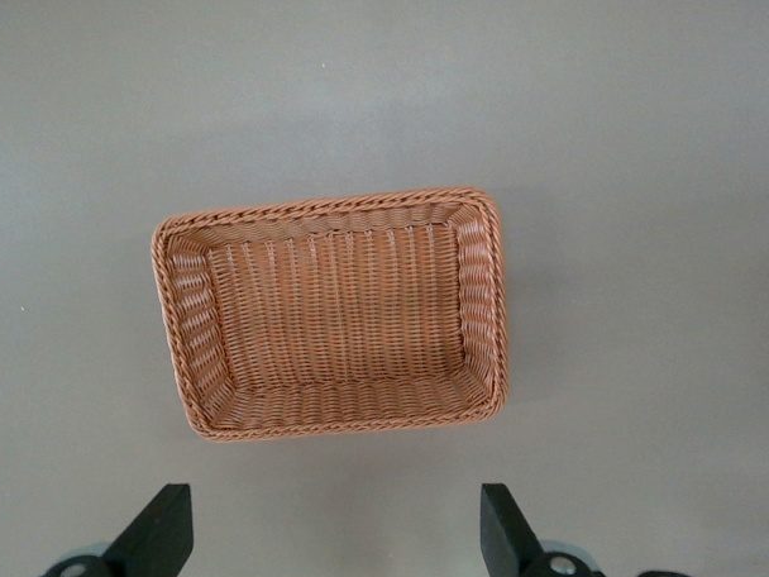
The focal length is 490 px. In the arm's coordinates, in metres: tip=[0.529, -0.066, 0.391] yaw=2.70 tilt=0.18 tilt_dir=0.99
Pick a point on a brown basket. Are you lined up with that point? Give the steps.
Brown basket: pixel (329, 315)
Spot straight below the gripper: (367, 274)
Offset right in the image ≈ -0.043 m
Offset up in the image ≈ -0.046 m
Image right, in the arm's axes = (cos(yaw), sin(yaw)) = (cos(2.70), sin(2.70)) = (-0.904, 0.427)
Image up, in the arm's axes = (-sin(yaw), cos(yaw)) = (-0.427, -0.904)
Move = offset right · image right + offset up · image up = -0.043 · (-0.904, 0.427) + (-0.046) · (-0.427, -0.904) = (0.059, 0.023) m
Goal = tip + move = (0.529, -0.066) + (0.059, 0.023) = (0.588, -0.043) m
Length of the move = √(0.059² + 0.023²) = 0.063 m
Lined up (within 0.02 m)? 0.063 ≥ 0.02, so no
